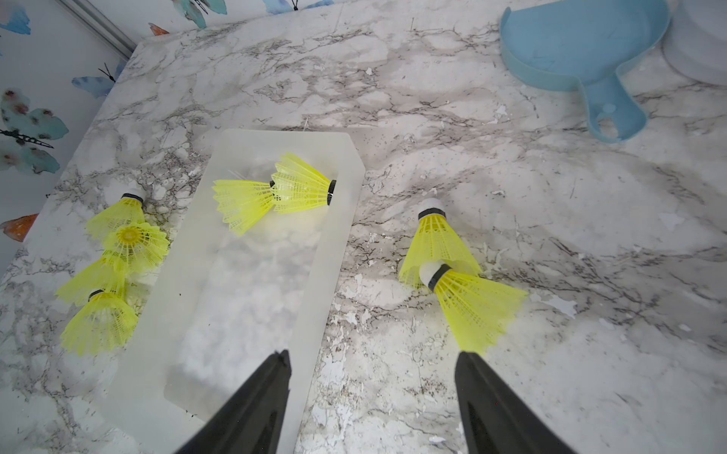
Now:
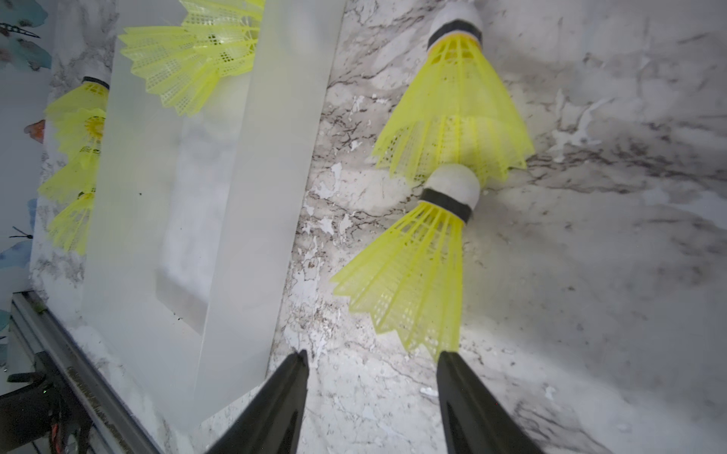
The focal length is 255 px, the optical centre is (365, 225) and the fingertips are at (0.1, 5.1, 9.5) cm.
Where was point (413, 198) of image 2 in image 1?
[413, 297]
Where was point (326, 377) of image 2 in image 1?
[352, 446]
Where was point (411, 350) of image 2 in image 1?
[420, 408]
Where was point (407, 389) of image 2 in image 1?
[419, 440]
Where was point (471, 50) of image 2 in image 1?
[443, 226]
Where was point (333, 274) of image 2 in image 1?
[357, 355]
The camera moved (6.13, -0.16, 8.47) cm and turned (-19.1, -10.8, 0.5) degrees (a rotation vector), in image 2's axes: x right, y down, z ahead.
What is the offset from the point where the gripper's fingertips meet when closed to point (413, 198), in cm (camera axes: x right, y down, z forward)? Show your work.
Match in image 1: (413, 297)
Lens distortion: small
Corrected for the turn = (413, 297) rotated by (19.1, 10.8, -0.5) degrees = (463, 211)
Shift in x = 463 - 413 = 50 px
Pixels from centre = 463 - 365 = 98 px
Depth = (focal length * move right - pixels from centre * move ahead) / shift = (255 * 6.13 - 98 * 8.47) / 50 = (1563.15 - 830.06) / 50 = 733.09 / 50 = 14.7 cm
Right of the camera = (x - centre x) * depth / focal length = (413 - 365) * 14.7 / 255 = 2.8 cm
Down from the camera = (y - centre y) * depth / focal length = (198 - 225) * 14.7 / 255 = -1.6 cm
From the fingertips = (right, down, depth) - fingertips = (2.8, -1.6, 14.7) - (0.1, 5.1, 9.5) = (2.7, -6.7, 5.2) cm
Would the fingertips close on that exact spot? no
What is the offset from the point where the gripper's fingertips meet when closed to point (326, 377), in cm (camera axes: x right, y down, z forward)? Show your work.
Match in image 1: (352, 446)
Lens distortion: small
Corrected for the turn = (352, 446) rotated by (19.1, 10.8, -0.5) degrees = (400, 328)
Shift in x = 400 - 326 = 74 px
Pixels from centre = 400 - 365 = 35 px
Depth = (focal length * move right - pixels from centre * move ahead) / shift = (255 * 6.13 - 35 * 8.47) / 74 = (1563.15 - 296.45) / 74 = 1266.7 / 74 = 17.1 cm
Right of the camera ~ -2.6 cm
Down from the camera ~ 9.6 cm
From the fingertips = (right, down, depth) - fingertips = (-2.6, 9.6, 17.1) - (0.1, 5.1, 9.5) = (-2.7, 4.5, 7.6) cm
Would the fingertips close on that exact spot? no
